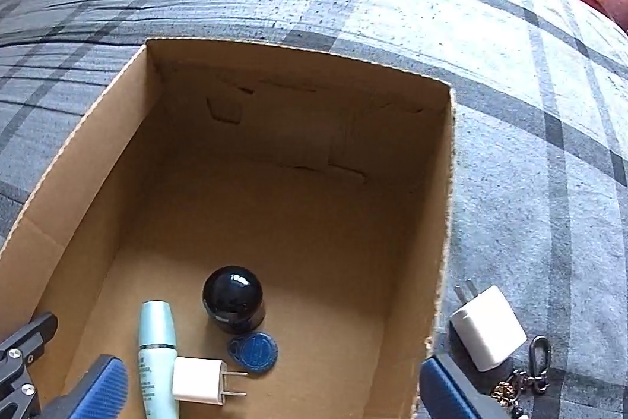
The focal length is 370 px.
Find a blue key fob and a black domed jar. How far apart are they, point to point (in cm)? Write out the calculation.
Blue key fob: at (253, 350), depth ≈ 23.5 cm
Black domed jar: at (232, 298), depth ≈ 21.8 cm
Gap across the image ≈ 3.8 cm
Depth gap = 23.5 - 21.8 = 1.7 cm
Straight-line distance = √(gap across the image² + depth gap²) = √(3.8² + 1.7²) = 4.2 cm
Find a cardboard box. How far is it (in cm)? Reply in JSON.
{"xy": [437, 257], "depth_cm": 15.4}
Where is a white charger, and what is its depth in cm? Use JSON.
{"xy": [196, 380], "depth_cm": 20.8}
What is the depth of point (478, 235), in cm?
27.0
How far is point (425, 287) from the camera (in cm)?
16.7
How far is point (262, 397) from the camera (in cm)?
22.7
